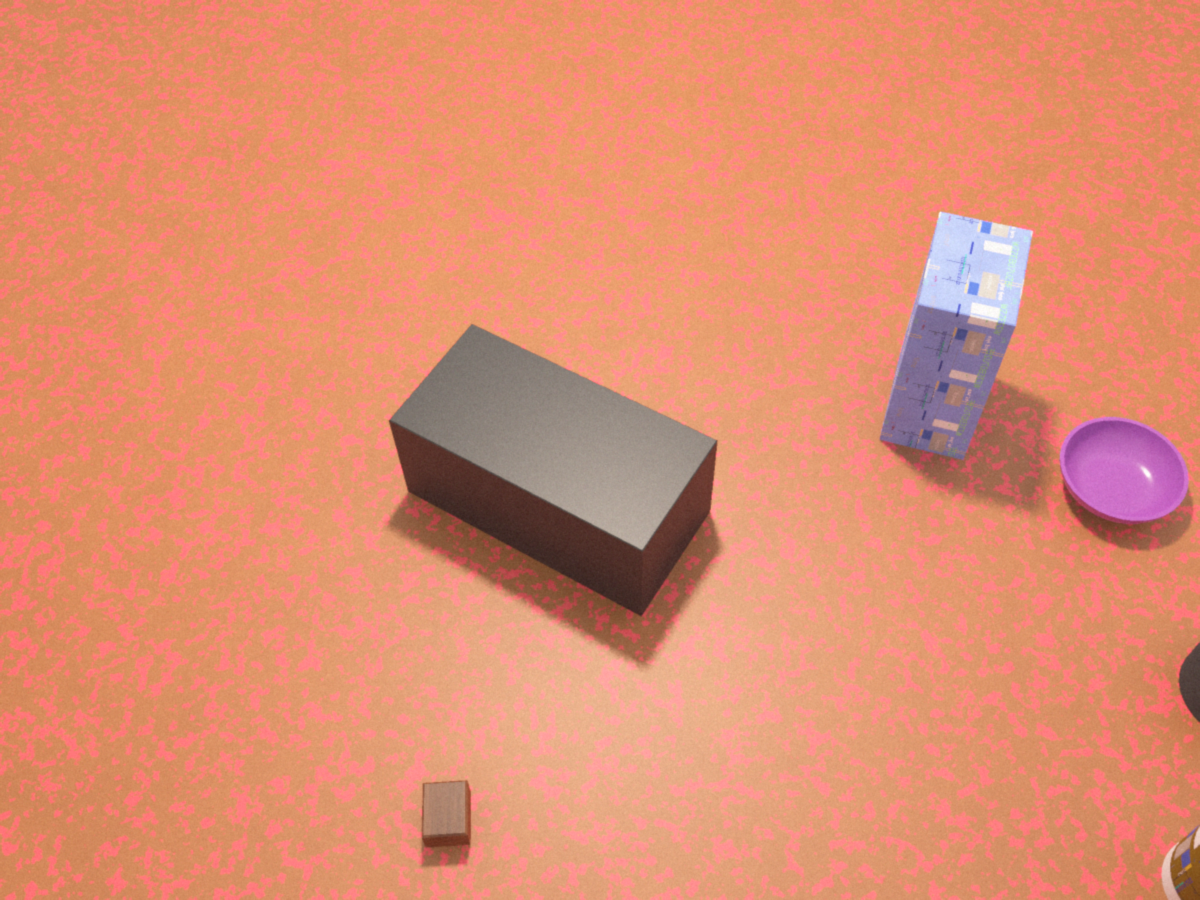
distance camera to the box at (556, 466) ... 34.1 in.
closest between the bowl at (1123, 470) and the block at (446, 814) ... The block.
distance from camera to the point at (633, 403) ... 35.3 in.
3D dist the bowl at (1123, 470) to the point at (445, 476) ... 20.4 in.
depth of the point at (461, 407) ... 35.3 in.
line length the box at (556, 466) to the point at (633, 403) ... 3.0 in.
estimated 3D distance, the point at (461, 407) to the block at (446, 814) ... 11.0 in.
